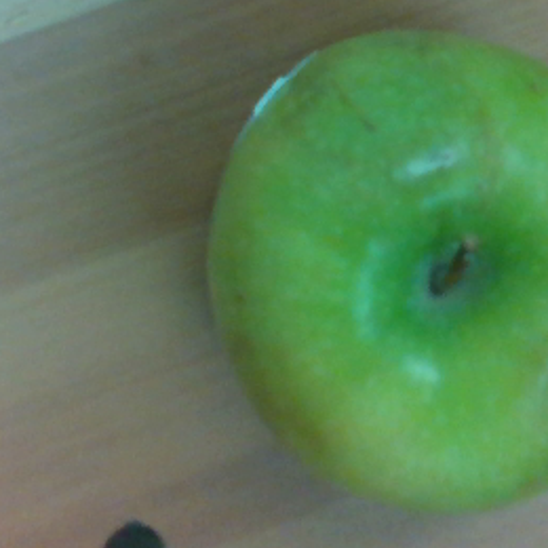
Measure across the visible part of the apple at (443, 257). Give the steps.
Actual size: about 6.2 cm
Opposite edges: (374, 498), (503, 49)
Size in the image = sqrt((503 - 374)^2 + (498 - 49)^2) = 467 px
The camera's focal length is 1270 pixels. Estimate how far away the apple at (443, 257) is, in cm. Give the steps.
Depth = focal length * actual size / size in the image = 1270 * 6.2 / 467 = 16.9 cm
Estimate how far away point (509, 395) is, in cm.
16.3
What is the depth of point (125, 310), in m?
0.208
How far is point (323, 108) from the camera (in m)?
0.168
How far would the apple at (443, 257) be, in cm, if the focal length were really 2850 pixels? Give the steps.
Depth = focal length * actual size / size in the image = 2850 * 6.2 / 467 = 37.8 cm
